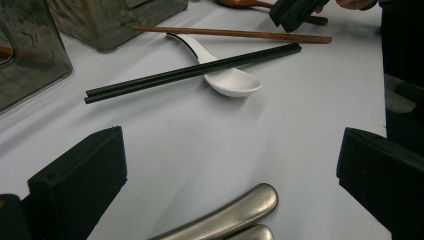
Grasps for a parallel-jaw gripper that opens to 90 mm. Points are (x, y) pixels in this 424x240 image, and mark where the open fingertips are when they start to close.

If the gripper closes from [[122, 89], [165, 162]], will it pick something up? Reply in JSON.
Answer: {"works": false, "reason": "off_balance"}

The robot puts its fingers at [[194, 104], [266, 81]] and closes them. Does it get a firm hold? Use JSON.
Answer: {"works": true}

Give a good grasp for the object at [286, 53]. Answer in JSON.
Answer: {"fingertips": [[199, 62], [270, 111]]}

